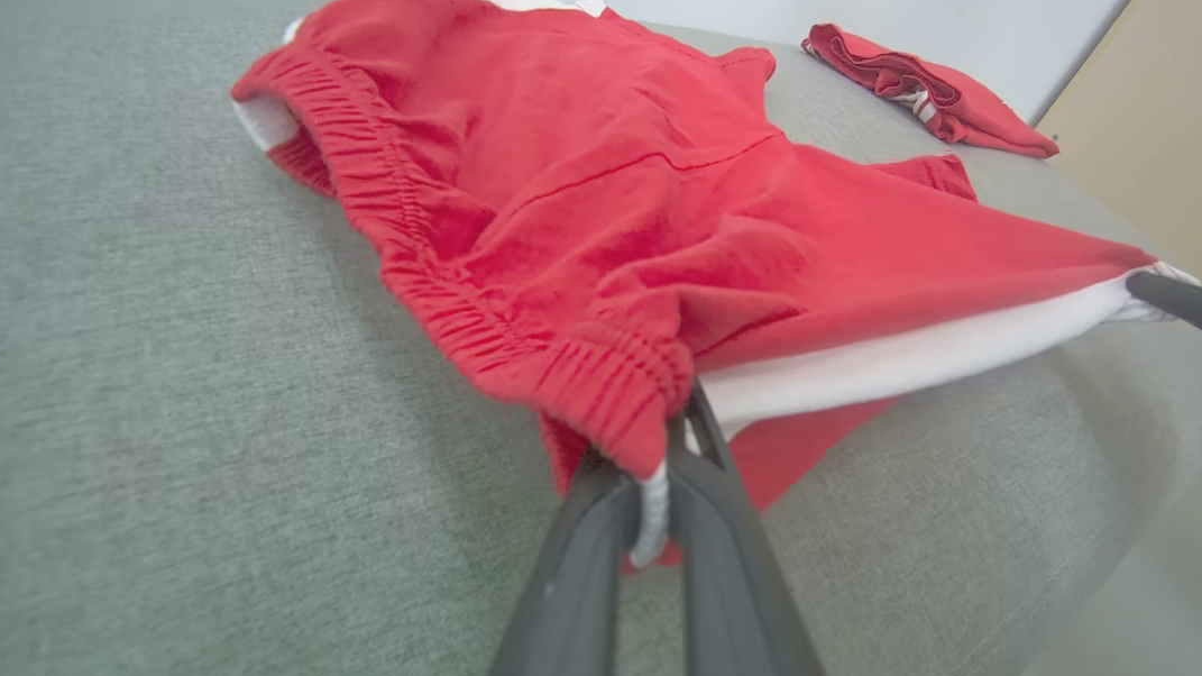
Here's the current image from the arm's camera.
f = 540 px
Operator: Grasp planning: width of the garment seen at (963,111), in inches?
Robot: ~1.8 in
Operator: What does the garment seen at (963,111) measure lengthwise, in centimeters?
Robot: ~21.4 cm
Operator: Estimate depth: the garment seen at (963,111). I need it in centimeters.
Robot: ~40.7 cm
